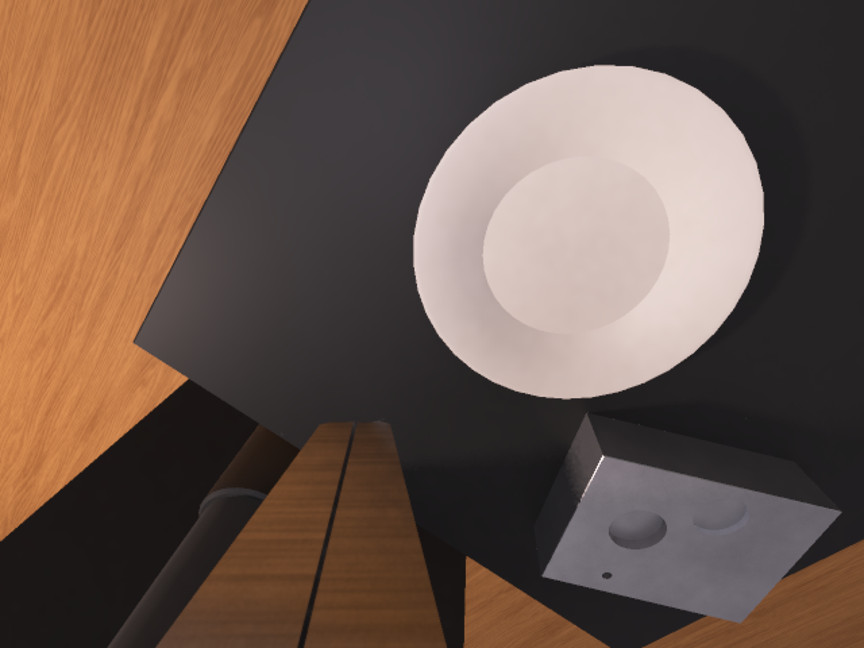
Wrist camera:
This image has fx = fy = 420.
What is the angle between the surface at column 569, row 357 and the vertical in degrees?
69
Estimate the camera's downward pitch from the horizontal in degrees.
65
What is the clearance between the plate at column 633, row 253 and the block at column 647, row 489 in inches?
1
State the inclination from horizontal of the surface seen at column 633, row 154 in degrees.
23
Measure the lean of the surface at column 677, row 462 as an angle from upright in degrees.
0
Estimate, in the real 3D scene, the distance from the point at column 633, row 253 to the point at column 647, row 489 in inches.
6
